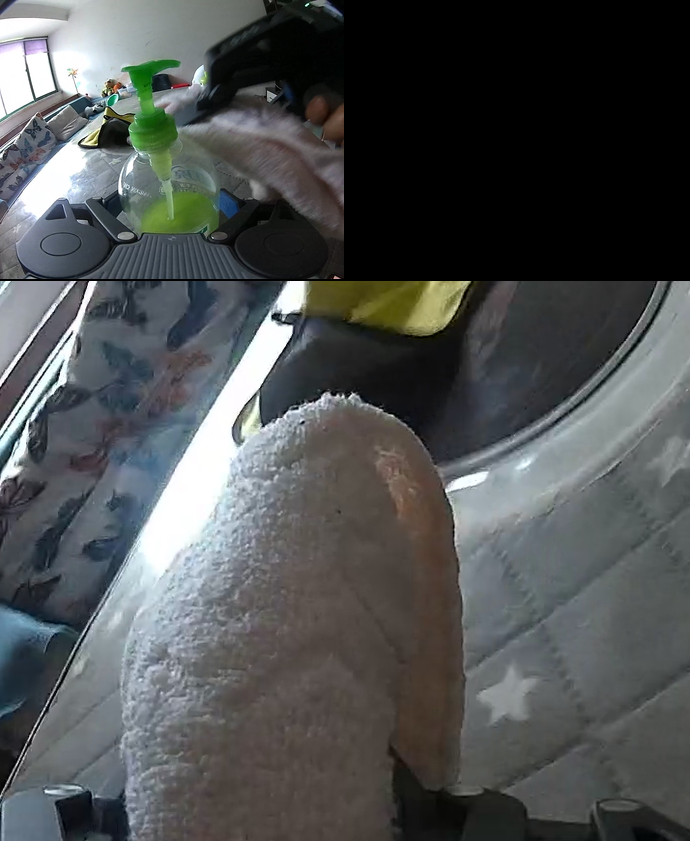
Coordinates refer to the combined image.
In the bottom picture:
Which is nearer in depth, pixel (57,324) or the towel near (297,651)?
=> the towel near (297,651)
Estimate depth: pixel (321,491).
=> around 123 millimetres
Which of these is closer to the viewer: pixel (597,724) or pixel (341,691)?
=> pixel (341,691)
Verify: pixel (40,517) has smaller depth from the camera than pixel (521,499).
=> no
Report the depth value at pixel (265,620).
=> around 106 millimetres
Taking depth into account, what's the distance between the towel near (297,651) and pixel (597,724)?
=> around 145 millimetres
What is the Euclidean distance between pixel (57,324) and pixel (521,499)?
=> around 2180 millimetres
